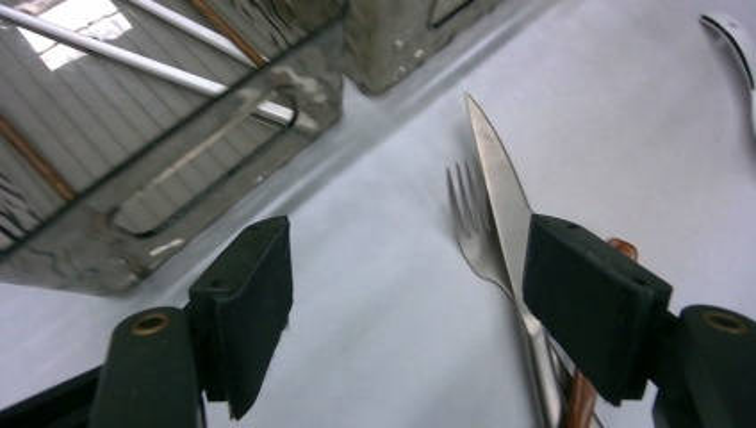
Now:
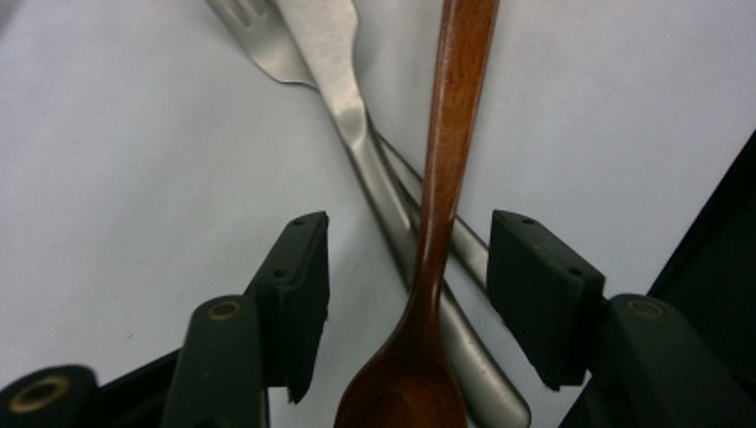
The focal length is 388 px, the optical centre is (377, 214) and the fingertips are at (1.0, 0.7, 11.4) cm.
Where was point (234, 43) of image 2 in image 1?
[455, 243]
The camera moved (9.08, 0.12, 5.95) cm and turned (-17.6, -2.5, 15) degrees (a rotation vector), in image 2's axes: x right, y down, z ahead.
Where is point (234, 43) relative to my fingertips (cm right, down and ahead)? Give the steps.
Same point in image 1: (455, 243)
Lens distortion: small
Without the rotation = (455, 243) rotated by (17.6, 2.5, -15) degrees = (465, 98)
Shift in x = 465 - 234 = 231 px
Pixels from centre = 465 - 377 = 88 px
Depth = (focal length * move right - pixels from centre * move ahead) / shift = (388 * 9.08 - 88 * 5.95) / 231 = (3523.04 - 523.6) / 231 = 2999.44 / 231 = 13.0 cm
Right of the camera = (x - centre x) * depth / focal length = (234 - 377) * 13.0 / 388 = -4.8 cm
Down from the camera = (y - centre y) * depth / focal length = (43 - 214) * 13.0 / 388 = -5.7 cm
Offset = (right, down, depth) - fingertips = (-4.8, -5.7, 13.0) - (1.0, 0.7, 11.4) = (-5.8, -6.4, 1.6) cm
Between the fingers? no
